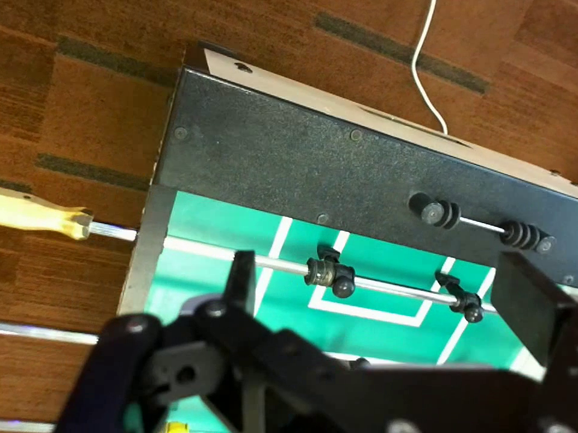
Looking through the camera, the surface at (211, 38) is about 128 cm away.
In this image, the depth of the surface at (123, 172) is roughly 143 cm.
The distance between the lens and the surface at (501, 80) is 155 cm.
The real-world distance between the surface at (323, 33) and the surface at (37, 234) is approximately 115 cm.
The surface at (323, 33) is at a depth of 133 cm.
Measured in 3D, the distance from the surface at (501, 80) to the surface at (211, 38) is 101 cm.
